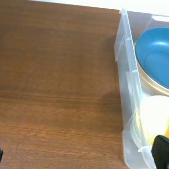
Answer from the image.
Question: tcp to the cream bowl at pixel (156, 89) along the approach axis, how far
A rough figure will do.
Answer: 9 inches

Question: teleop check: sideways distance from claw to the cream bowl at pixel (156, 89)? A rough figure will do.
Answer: right by 7 inches

